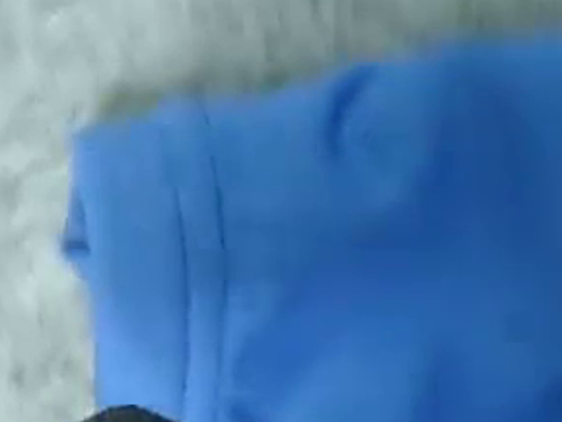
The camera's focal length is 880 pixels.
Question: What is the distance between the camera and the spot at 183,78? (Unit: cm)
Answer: 18.5

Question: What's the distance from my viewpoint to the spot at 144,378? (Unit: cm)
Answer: 16.2

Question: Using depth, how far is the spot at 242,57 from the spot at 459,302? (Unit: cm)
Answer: 6.6

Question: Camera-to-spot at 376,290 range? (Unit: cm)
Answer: 16.8

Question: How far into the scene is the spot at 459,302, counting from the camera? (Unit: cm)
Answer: 16.9

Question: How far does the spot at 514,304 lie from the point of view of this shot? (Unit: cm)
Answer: 17.1

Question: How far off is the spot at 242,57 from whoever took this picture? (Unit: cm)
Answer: 18.5

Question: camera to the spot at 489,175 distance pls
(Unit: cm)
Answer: 17.2

